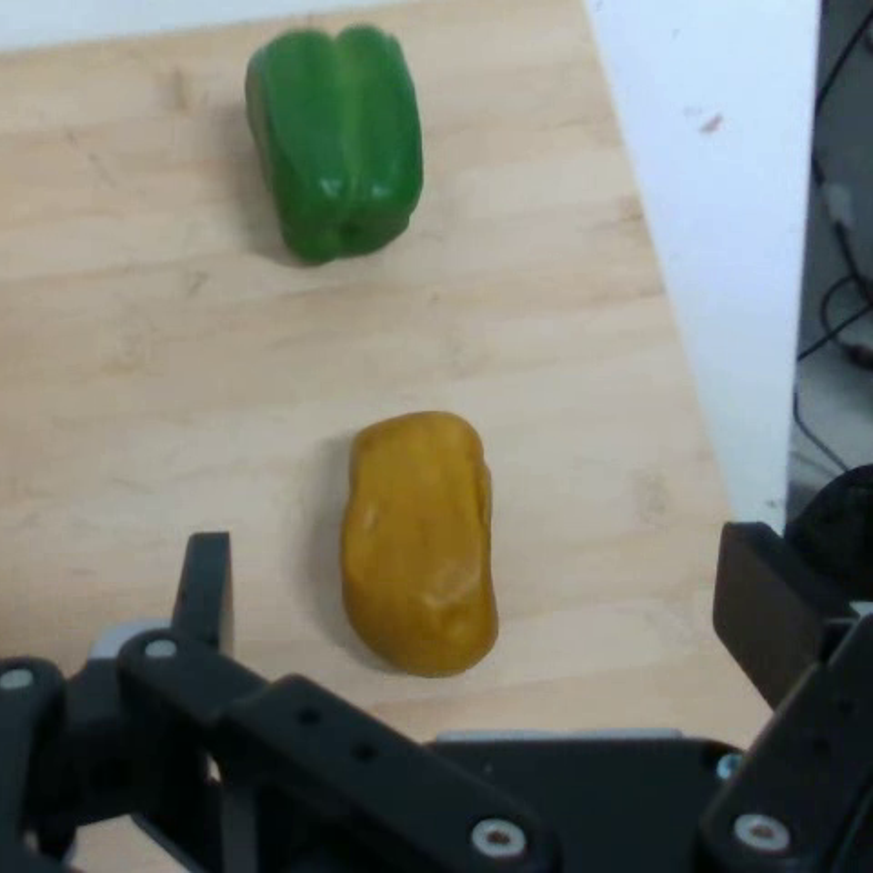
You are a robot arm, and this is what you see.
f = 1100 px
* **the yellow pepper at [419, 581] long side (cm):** 8.9
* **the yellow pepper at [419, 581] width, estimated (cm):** 4.9
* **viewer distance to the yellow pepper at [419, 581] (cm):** 36.4
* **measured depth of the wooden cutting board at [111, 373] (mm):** 444
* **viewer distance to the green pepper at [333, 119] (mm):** 416
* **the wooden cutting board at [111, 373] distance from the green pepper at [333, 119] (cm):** 13.2
